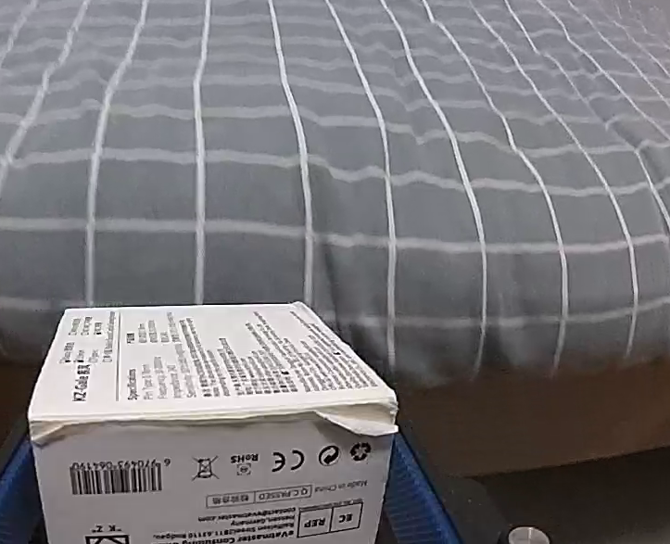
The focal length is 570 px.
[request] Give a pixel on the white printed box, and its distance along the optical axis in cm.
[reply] column 205, row 410, 9 centimetres
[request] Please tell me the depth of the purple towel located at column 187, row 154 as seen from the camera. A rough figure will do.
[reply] There isn't a purple towel in this view.
